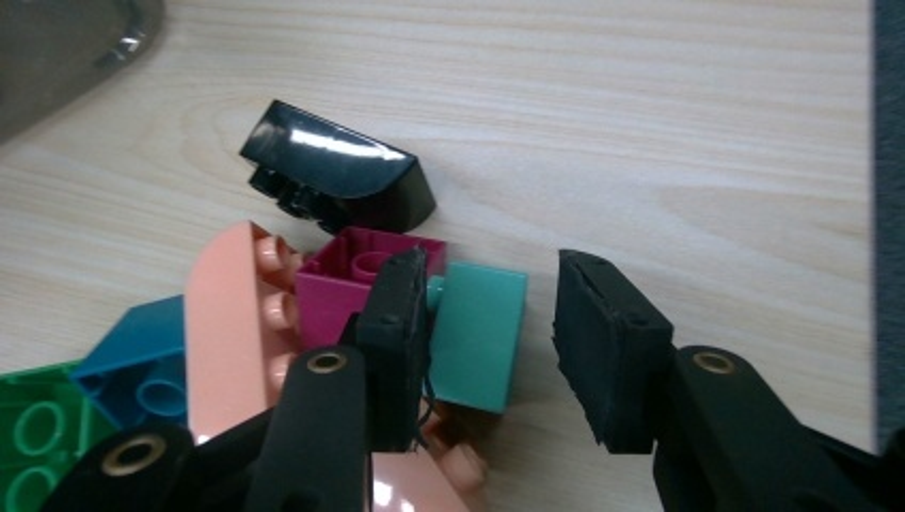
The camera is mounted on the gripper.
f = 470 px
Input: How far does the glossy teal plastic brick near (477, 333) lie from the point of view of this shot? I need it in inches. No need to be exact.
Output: 3 inches
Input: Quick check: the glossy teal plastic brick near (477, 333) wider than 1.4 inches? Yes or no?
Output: No
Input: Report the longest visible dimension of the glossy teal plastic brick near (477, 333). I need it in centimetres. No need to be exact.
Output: 3 centimetres
